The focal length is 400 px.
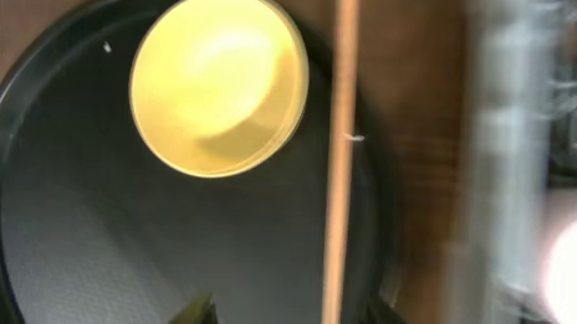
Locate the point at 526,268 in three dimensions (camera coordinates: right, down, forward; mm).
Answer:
(96, 43, 161)

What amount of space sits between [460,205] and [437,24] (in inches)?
4.78

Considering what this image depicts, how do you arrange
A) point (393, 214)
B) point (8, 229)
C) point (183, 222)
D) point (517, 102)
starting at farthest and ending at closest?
point (8, 229)
point (183, 222)
point (393, 214)
point (517, 102)

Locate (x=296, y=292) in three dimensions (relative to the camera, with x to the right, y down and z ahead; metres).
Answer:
(0.006, 0.091, 0.280)

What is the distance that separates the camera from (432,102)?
0.268 m

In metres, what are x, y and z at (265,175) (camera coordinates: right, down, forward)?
(-0.017, 0.010, 0.293)

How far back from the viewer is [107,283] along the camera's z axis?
322mm

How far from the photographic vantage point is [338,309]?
0.893 feet

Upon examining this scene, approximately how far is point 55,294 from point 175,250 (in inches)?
4.82

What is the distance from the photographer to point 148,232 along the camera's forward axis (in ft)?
1.034

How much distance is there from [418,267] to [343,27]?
0.170m

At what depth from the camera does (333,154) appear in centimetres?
28.0

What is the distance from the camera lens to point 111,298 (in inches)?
12.62

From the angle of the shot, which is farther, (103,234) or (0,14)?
(0,14)

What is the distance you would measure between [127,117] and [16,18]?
6.25 inches

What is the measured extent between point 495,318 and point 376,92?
16.1cm

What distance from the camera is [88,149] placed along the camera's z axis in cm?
33.5

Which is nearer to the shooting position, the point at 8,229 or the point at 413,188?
the point at 413,188

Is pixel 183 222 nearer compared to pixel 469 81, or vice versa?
pixel 469 81

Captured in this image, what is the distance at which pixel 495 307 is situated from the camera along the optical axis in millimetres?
165

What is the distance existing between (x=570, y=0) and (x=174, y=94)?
0.257m

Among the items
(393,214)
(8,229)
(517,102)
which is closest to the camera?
(517,102)

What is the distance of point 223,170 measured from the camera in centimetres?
26.6
